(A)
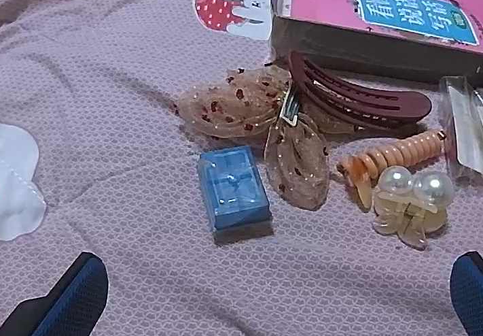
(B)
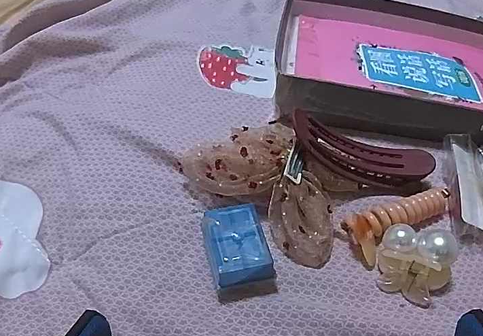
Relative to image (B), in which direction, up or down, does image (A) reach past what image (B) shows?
down
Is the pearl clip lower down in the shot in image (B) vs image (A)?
yes
